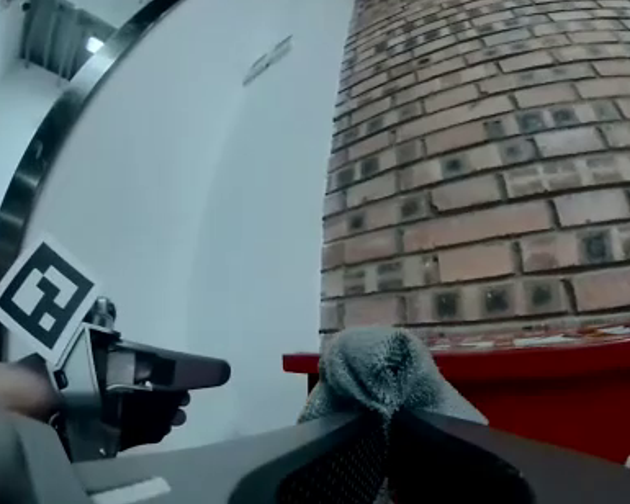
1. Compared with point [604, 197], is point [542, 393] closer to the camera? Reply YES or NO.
YES
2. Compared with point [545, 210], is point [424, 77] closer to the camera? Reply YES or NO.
NO
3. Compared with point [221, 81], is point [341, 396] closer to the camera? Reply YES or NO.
YES
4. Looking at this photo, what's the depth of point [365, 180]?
50.1 cm
